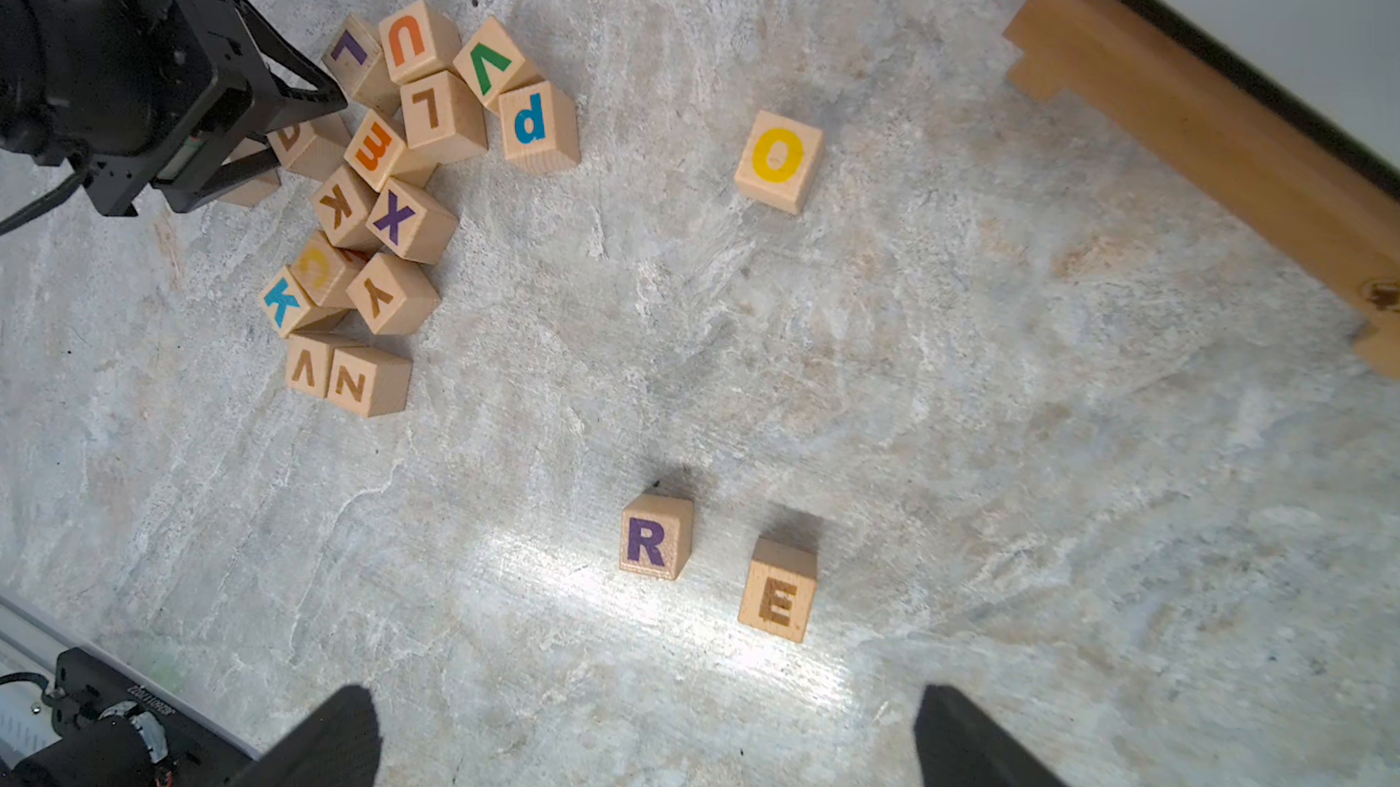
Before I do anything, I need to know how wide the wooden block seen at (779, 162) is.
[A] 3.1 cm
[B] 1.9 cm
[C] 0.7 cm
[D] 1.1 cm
A
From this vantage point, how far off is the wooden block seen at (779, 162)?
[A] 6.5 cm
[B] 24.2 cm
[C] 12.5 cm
B
